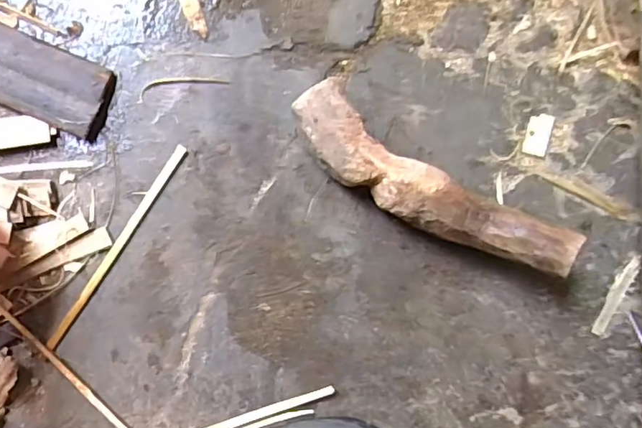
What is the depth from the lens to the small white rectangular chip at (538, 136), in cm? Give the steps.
Opposite edges: (544, 113), (531, 156)
Actual span across the line of sight: about 4.6 cm
Apparent span = sqrt((544 - 531)^2 + (156 - 113)^2) = 45 px
Focal length: about 520 px
Distance from the camera = focal length * actual span / apparent span = 520 * 4.6 / 45 = 53.2 cm
